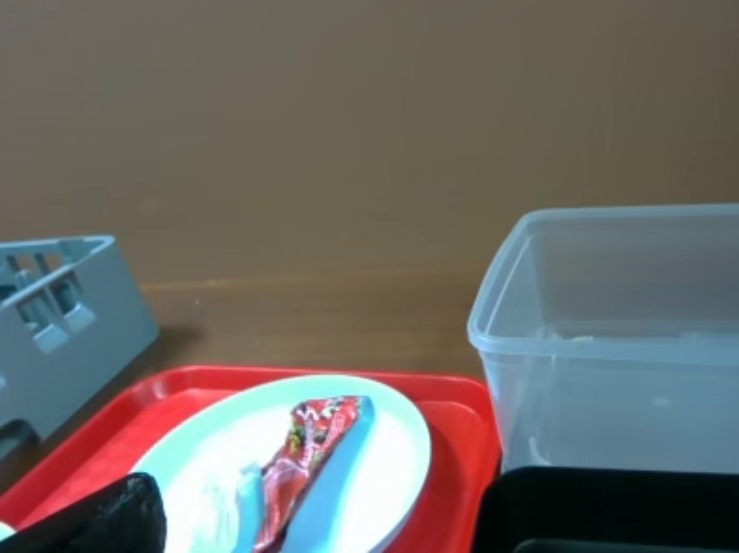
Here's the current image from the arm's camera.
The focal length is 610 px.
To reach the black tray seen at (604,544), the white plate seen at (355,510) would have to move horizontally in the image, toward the right.
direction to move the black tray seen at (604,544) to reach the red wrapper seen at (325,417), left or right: left
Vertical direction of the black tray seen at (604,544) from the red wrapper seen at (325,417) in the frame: down
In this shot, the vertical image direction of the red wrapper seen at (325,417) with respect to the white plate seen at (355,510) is up.
